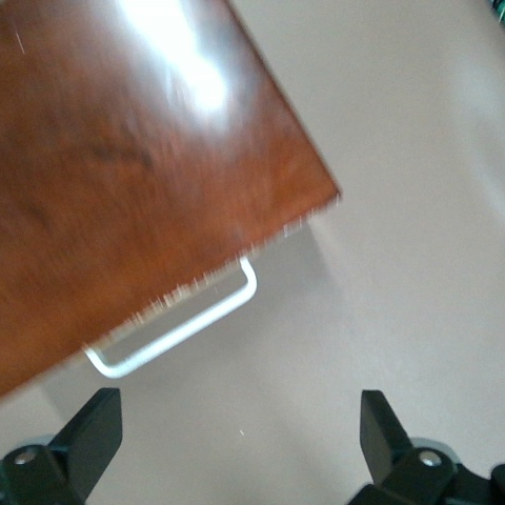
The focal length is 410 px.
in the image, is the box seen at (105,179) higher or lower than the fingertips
higher
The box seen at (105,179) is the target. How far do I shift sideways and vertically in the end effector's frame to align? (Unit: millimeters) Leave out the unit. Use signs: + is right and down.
(-110, -108)
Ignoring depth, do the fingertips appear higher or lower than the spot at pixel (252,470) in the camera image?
higher
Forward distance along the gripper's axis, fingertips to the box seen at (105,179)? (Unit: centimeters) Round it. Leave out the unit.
15
